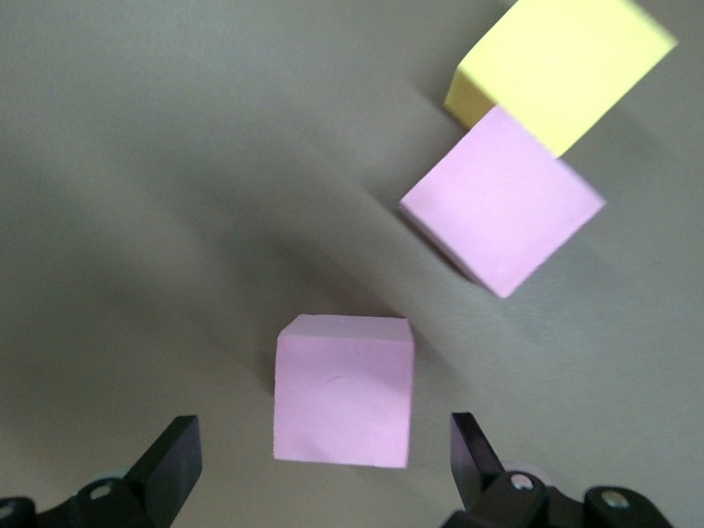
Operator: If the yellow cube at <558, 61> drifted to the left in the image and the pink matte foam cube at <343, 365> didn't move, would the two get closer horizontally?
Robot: yes
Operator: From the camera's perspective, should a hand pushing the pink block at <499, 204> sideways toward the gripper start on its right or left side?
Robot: right
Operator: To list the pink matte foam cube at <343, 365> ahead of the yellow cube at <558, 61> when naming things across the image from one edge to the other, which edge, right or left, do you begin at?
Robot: left
